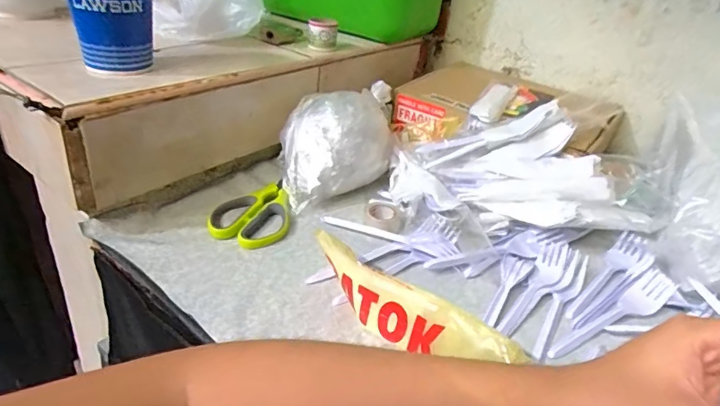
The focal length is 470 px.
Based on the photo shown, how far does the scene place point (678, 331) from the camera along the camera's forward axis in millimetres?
239

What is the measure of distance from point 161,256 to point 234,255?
63 mm

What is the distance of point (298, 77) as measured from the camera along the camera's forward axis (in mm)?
553

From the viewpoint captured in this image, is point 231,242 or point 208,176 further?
point 208,176

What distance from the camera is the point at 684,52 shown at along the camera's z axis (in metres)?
0.599

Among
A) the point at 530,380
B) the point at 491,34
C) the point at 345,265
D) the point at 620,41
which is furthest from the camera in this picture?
the point at 491,34

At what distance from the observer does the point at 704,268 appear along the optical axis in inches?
16.23

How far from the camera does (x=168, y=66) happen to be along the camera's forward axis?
0.484 metres

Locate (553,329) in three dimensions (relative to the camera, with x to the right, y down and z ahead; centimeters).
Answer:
(16.5, 10.7, 39.9)

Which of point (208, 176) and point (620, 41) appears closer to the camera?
point (208, 176)

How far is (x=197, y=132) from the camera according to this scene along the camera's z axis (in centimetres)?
47.8

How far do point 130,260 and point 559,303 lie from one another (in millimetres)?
382

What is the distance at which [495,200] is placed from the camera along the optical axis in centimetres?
48.8

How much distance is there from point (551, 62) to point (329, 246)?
50.9cm

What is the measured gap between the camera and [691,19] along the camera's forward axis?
1.903ft

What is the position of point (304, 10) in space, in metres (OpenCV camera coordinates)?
(-0.092, -0.322, 0.777)

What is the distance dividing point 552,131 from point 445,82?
8.86 inches

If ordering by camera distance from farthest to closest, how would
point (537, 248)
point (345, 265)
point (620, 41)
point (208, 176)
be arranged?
1. point (620, 41)
2. point (208, 176)
3. point (537, 248)
4. point (345, 265)

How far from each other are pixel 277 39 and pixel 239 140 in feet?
0.543

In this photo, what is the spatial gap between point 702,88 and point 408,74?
401 millimetres

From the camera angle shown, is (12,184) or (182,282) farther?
(12,184)

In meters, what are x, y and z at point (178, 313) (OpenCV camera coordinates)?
(-0.145, 0.088, 0.377)

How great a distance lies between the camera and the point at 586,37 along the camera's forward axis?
0.658 m
